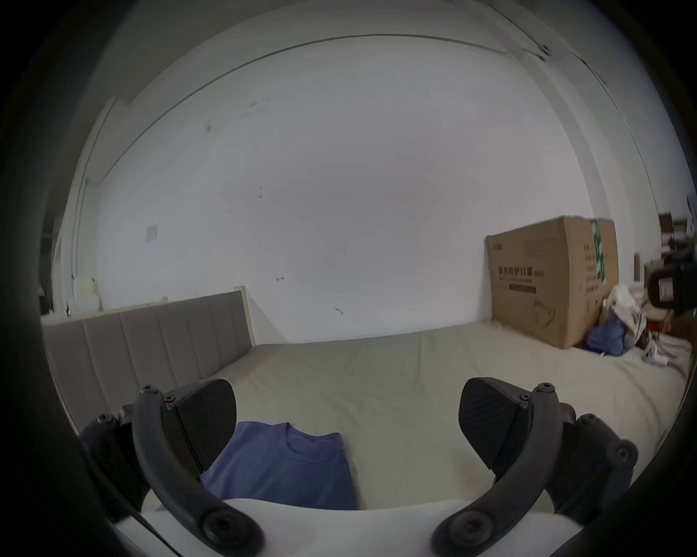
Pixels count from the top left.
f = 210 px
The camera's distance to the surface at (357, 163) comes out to 1.106 metres.
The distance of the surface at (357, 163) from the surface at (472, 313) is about 1.133 metres.
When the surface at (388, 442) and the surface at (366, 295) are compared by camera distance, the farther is the surface at (366, 295).
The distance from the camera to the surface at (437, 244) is 1.085 metres.
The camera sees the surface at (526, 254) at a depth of 0.693 metres.
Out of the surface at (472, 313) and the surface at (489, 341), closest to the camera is the surface at (489, 341).
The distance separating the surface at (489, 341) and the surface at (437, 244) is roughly 0.589 metres.
